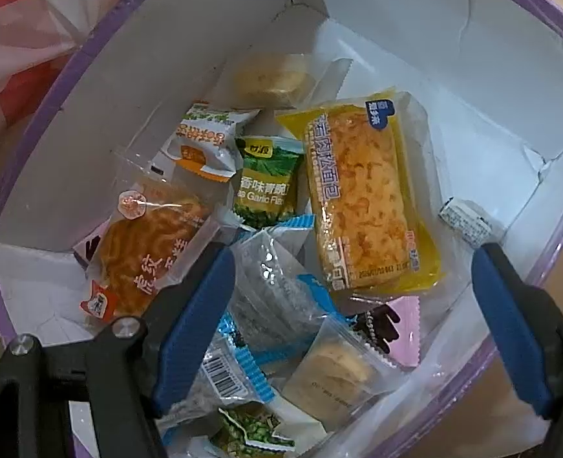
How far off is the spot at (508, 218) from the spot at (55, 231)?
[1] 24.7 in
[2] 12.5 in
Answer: [2]
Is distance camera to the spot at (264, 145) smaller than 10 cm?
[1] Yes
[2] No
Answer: [2]
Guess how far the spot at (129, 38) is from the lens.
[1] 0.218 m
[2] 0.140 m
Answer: [1]
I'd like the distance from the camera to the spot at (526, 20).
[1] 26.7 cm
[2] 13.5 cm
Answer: [2]
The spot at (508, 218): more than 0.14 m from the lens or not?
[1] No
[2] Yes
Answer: [2]
